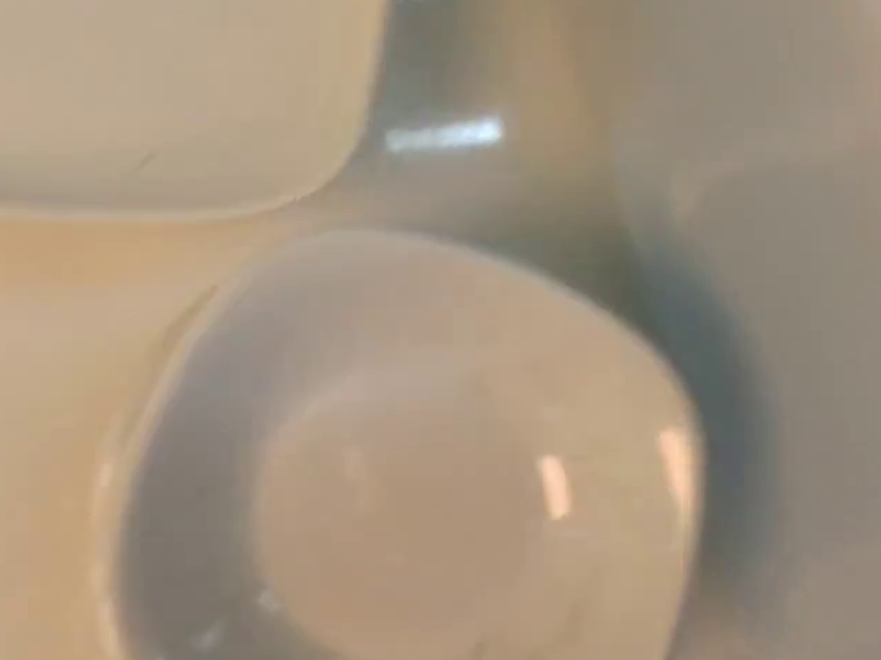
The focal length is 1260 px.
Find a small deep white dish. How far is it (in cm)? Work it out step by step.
Pixel: (406, 488)
Edge pixels: (118, 470), (699, 470)
Size in the image = 699 − 118 = 581 px
Physical size ≈ 12.3 cm
Distance = focal length × physical size / size in the image = 1260 × 12.3 / 581 = 26.7 cm
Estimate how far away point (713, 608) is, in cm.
36.9
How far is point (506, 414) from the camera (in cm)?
29.3
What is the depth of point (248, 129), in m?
0.31
